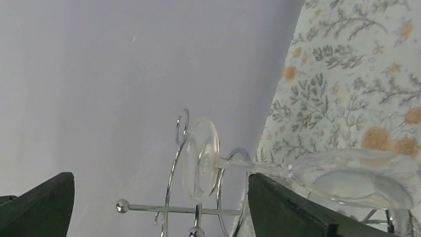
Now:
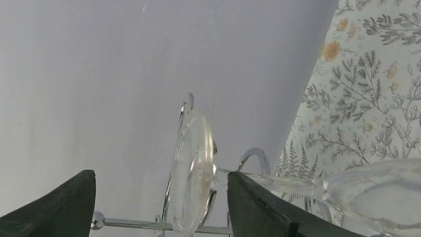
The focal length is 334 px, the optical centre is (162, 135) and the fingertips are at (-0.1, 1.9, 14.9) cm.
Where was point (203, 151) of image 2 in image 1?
[211, 145]
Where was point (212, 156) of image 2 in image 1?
[218, 149]
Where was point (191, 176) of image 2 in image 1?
[199, 163]
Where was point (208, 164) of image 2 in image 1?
[216, 154]
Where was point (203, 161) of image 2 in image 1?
[211, 152]
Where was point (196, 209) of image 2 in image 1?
[208, 185]
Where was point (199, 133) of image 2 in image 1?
[206, 133]
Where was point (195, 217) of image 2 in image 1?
[207, 190]
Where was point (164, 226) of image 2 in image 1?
[167, 209]
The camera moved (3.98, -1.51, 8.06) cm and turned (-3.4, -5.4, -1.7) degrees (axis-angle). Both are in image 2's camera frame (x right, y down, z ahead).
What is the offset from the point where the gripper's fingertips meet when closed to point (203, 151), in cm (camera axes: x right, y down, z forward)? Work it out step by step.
Match in image 1: (211, 145)
Lens distortion: small
Corrected for the turn = (211, 145) rotated by (3.4, 5.4, 1.7) degrees = (244, 127)
Disparity in x = 244 - 203 = 41 px
Pixels from centre = 244 - 162 = 82 px
Depth = (focal length · move right - pixels from centre · move ahead) / disparity = (334 · 3.98 - 82 · 8.06) / 41 = (1329.32 - 660.92) / 41 = 668.4 / 41 = 16.3 cm
Right of the camera = (x - centre x) · depth / focal length = (203 - 162) · 16.3 / 334 = 2.0 cm
Down from the camera = (y - centre y) · depth / focal length = (151 - 135) · 16.3 / 334 = 0.8 cm
Offset = (right, down, depth) - fingertips = (2.0, 0.8, 16.3) - (-0.1, 1.9, 14.9) = (2.1, -1.1, 1.4) cm
Between the fingers? no
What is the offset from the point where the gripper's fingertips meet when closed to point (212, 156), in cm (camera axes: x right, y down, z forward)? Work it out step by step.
Match in image 1: (218, 149)
Lens distortion: small
Corrected for the turn = (218, 149) rotated by (3.4, 5.4, 1.7) degrees = (251, 131)
Disparity in x = 251 - 212 = 39 px
Pixels from centre = 251 - 162 = 89 px
Depth = (focal length · move right - pixels from centre · move ahead) / disparity = (334 · 3.98 - 89 · 8.06) / 39 = (1329.32 - 717.34) / 39 = 611.98 / 39 = 15.7 cm
Right of the camera = (x - centre x) · depth / focal length = (212 - 162) · 15.7 / 334 = 2.4 cm
Down from the camera = (y - centre y) · depth / focal length = (156 - 135) · 15.7 / 334 = 1.0 cm
Offset = (right, down, depth) - fingertips = (2.4, 1.0, 15.7) - (-0.1, 1.9, 14.9) = (2.5, -0.9, 0.8) cm
Between the fingers? maybe
